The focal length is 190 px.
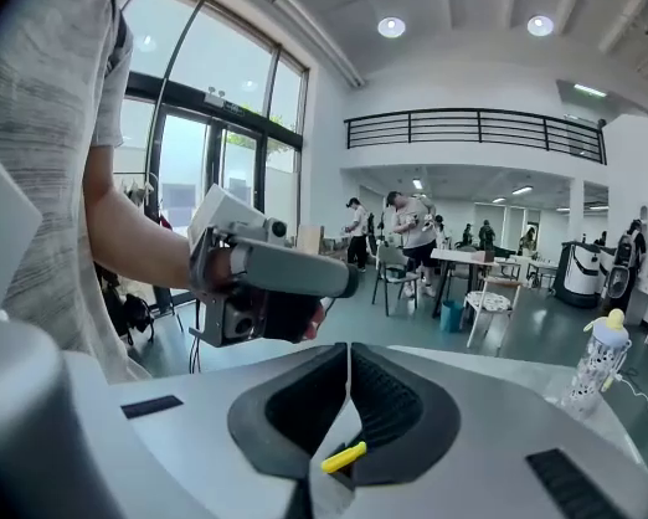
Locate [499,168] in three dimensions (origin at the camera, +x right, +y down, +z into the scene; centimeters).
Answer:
(350.0, -185.9, 257.8)

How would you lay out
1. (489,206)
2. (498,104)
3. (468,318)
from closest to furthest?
(468,318)
(498,104)
(489,206)

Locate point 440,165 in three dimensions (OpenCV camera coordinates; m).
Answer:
(2.396, -1.983, 3.216)

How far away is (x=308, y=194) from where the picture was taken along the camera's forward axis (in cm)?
363.3

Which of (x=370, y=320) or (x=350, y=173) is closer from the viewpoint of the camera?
(x=370, y=320)

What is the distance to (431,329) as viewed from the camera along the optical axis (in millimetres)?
1791

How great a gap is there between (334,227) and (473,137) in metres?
3.788

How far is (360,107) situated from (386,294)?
15.082 feet

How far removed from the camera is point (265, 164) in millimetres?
2938

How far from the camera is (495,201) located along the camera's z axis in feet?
14.702

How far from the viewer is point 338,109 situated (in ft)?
12.422

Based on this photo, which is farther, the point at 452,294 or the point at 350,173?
the point at 350,173

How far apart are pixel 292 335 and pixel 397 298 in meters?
2.720

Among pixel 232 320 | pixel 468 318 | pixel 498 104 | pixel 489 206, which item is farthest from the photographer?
pixel 489 206

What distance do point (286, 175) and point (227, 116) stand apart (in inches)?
59.68

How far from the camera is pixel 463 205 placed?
5.139 m

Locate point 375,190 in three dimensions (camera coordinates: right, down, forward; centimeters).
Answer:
(172.8, -236.3, 599.0)

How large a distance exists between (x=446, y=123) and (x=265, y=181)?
3.929m

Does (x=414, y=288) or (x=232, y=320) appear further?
(x=414, y=288)

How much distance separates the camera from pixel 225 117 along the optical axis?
215.0cm

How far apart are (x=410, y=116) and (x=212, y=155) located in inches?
158.44

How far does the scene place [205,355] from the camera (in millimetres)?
1401

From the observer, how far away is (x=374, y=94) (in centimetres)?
360.5
